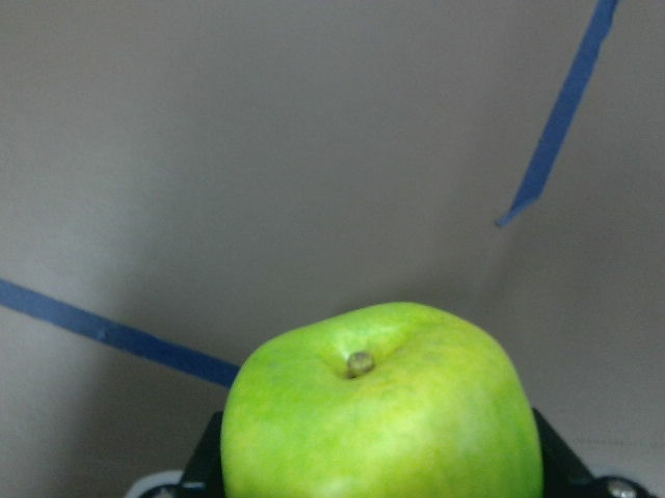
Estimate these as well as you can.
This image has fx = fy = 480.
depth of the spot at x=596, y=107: 20.5 cm
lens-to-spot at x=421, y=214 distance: 20.1 cm
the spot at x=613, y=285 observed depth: 20.5 cm
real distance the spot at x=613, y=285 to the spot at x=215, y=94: 18.5 cm
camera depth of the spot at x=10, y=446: 19.2 cm
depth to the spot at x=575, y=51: 20.4 cm
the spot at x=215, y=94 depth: 19.7 cm
